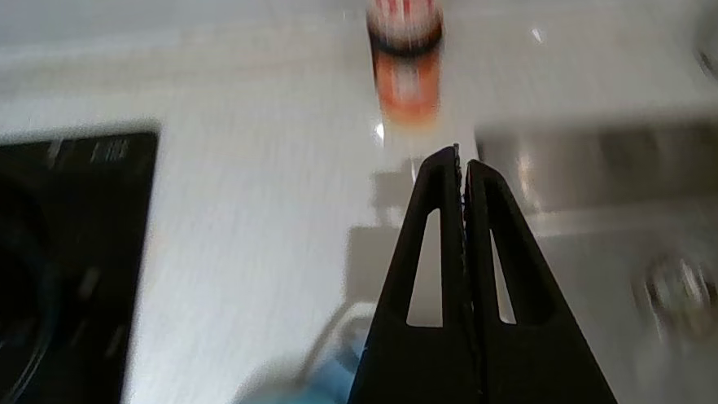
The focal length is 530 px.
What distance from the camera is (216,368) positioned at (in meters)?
0.409

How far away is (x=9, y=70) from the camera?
21.76 inches

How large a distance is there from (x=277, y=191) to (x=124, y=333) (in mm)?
162

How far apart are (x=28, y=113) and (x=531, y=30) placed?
500mm

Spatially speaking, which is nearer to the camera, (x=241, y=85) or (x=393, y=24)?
(x=393, y=24)

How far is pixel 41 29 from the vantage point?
51.9 centimetres

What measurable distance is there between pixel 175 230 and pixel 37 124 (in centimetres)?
19.0

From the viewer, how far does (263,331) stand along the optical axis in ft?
1.375

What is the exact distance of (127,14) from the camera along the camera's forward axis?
507mm

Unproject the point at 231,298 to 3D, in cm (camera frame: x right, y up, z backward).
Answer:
(-10.0, -7.7, -43.4)

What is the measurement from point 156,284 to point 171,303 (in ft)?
0.070

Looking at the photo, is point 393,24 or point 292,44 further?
point 292,44

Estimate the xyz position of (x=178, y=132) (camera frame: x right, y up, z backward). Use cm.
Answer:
(-16.7, 6.5, -51.1)

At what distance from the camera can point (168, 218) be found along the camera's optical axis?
0.471 m

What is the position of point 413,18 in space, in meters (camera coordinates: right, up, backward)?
(0.039, 0.129, -0.367)

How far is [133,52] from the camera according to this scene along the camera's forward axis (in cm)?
54.0

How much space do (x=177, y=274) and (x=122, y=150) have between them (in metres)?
0.139

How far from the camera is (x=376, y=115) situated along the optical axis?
0.500 meters

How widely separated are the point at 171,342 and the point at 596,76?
444mm

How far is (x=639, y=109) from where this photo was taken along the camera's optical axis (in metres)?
0.473
